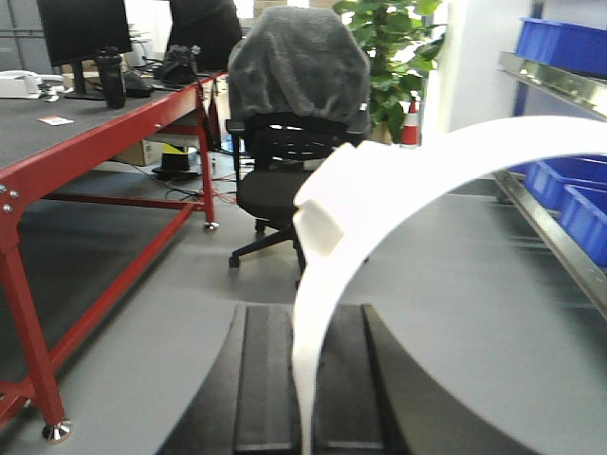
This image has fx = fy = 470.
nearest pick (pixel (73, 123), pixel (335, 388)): pixel (335, 388)
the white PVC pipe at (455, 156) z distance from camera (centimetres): 9
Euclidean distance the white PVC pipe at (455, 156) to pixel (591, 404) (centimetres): 180
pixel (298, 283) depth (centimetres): 204
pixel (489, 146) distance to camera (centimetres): 9
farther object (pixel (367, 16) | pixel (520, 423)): pixel (367, 16)
